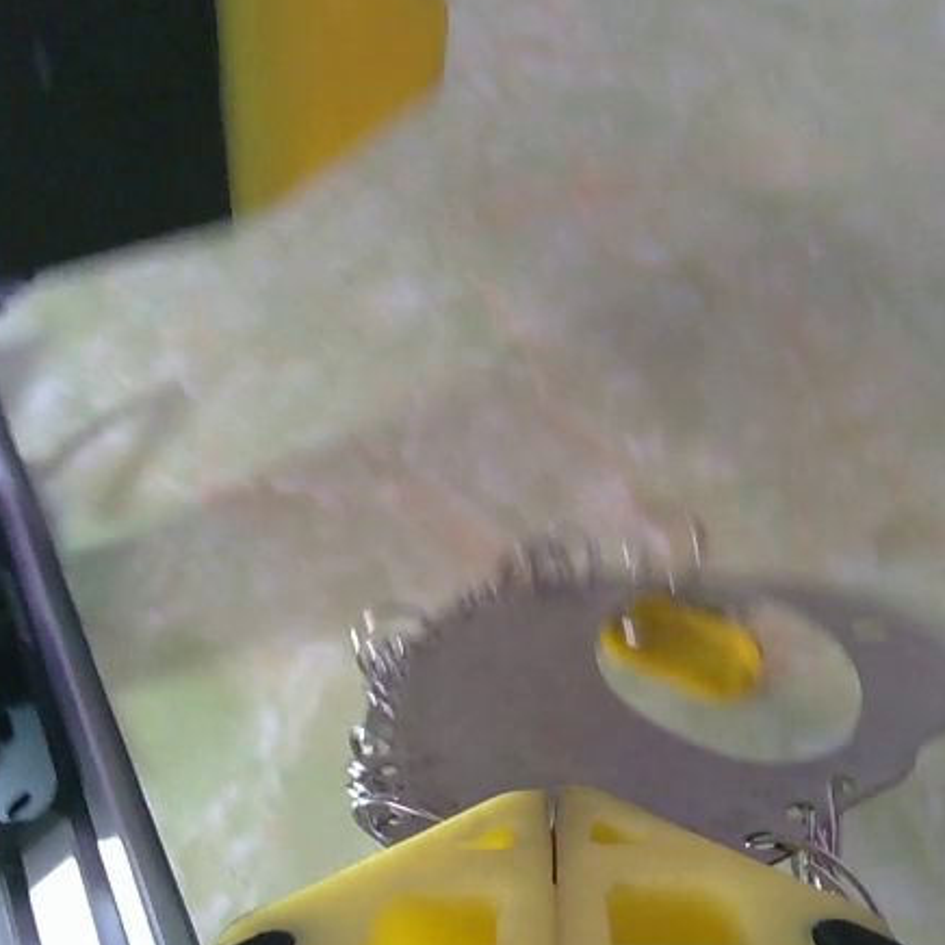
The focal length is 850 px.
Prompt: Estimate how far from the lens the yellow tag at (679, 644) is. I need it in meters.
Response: 0.246

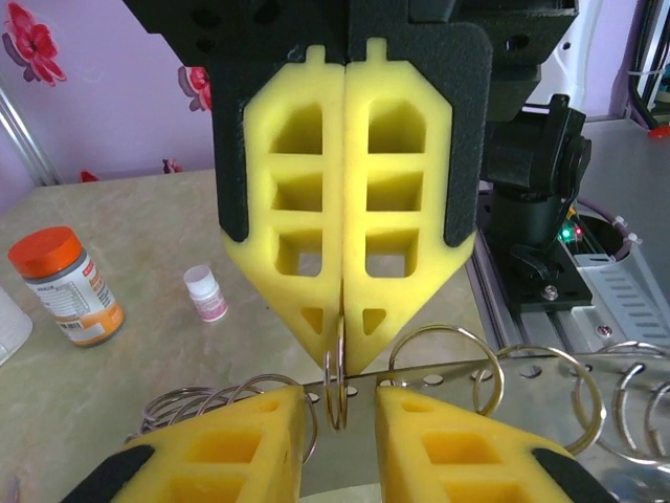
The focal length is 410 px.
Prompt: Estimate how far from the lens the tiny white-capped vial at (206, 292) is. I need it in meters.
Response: 0.384

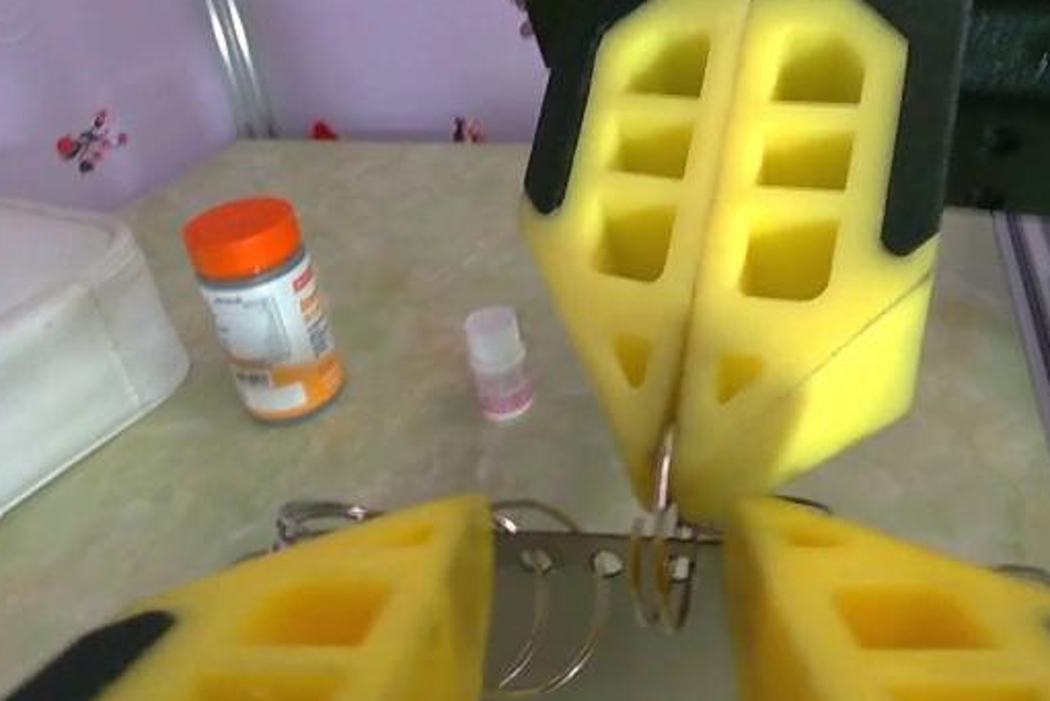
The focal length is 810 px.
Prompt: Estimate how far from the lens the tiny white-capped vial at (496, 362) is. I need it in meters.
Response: 0.392

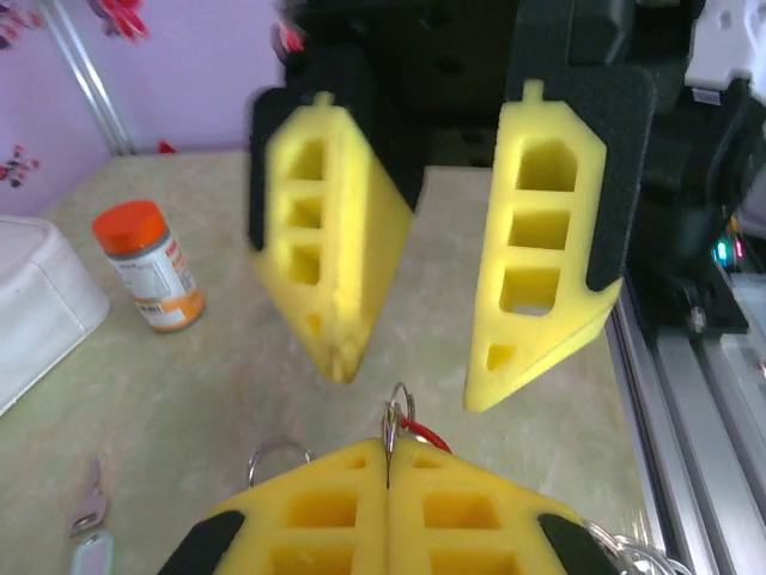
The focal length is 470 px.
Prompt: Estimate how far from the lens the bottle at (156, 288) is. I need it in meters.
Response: 0.389

